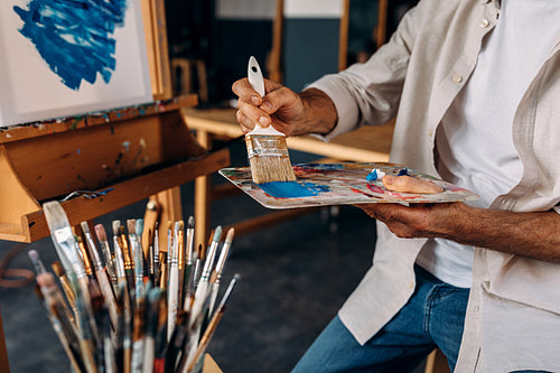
* **the artist palette at pixel (338,187) / the paintbrush at pixel (70,261) distance:** 0.43 m
* **distance camera to the spot at pixel (267,175):** 1.07 m
* **farther one between the artist palette and the paintbrush at pixel (70,261):** The artist palette
* **the spot at pixel (103,42) camera distance:** 1.29 m
* **measured depth of the spot at pixel (348,99):** 1.38 m
* **distance from camera to the spot at pixel (122,133):** 1.36 m
